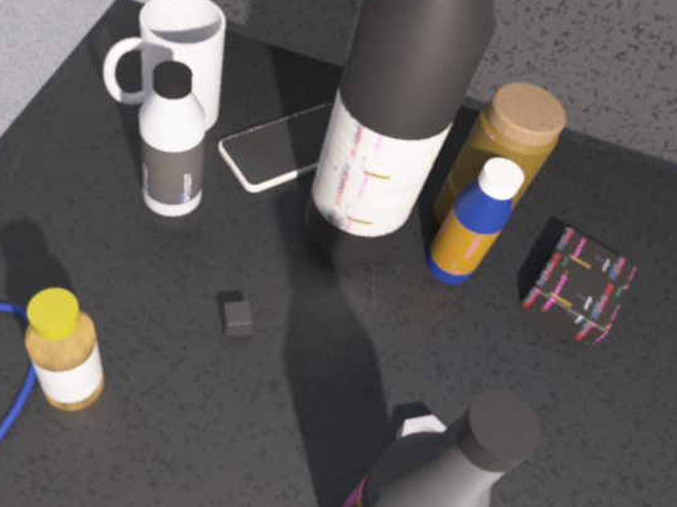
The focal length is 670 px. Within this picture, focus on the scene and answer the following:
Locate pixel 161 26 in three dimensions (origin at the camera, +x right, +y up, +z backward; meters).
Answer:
(-0.166, 0.213, -0.617)

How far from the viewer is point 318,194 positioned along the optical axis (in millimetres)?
572

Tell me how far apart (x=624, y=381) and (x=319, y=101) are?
392 mm

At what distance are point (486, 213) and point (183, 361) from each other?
0.26 meters

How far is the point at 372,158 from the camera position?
500 millimetres

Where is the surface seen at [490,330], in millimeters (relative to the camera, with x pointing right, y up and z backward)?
(129, -66, -594)

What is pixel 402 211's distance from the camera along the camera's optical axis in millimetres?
561

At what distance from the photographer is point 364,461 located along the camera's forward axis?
0.51 metres

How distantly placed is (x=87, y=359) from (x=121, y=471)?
3.48 inches

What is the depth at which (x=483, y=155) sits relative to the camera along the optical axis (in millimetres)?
561

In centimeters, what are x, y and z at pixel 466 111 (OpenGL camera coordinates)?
(13.9, 15.5, -75.1)

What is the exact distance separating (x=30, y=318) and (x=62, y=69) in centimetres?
37.1

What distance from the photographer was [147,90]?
24.32 inches

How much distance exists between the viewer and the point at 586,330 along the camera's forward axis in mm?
594

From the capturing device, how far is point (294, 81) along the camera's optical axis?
0.73m

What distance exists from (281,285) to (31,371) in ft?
0.69

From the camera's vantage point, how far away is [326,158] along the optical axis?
1.775 feet

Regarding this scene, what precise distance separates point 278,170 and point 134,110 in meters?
0.16
